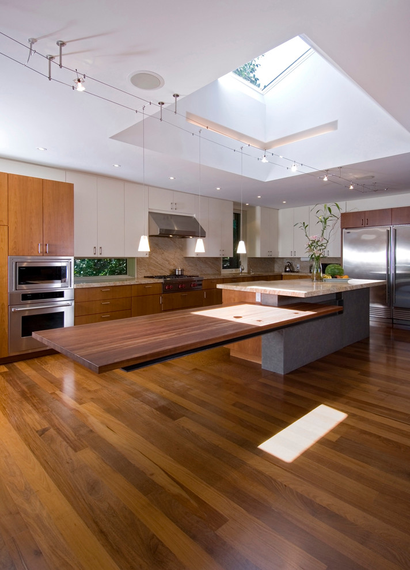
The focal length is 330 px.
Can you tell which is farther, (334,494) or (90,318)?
(90,318)

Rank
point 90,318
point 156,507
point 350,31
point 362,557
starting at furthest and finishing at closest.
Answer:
point 90,318
point 350,31
point 156,507
point 362,557

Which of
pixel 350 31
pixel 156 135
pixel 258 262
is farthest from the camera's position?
pixel 258 262

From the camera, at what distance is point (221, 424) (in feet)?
7.81

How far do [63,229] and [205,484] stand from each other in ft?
11.6

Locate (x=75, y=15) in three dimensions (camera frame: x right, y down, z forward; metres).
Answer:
(-0.67, -1.40, 1.71)

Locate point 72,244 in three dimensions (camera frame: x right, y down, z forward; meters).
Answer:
(-1.74, -0.53, 4.32)

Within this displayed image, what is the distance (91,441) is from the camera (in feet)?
7.11

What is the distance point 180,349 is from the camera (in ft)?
5.70

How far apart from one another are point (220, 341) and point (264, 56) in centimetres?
417

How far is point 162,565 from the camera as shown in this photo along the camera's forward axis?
128 centimetres

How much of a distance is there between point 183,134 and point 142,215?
176 cm

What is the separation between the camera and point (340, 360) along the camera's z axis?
12.8 ft

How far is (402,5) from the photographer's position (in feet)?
5.72

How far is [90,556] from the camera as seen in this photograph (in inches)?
52.1

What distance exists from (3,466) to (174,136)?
346 centimetres

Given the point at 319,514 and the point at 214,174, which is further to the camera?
the point at 214,174

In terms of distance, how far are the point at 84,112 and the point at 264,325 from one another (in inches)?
88.8

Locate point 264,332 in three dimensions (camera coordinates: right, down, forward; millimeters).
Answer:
(444, 357, 2471)

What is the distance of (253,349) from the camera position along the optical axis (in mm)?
3805

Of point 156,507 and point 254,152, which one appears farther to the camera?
point 254,152

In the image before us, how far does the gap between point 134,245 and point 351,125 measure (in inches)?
136

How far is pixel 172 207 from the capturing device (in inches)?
225
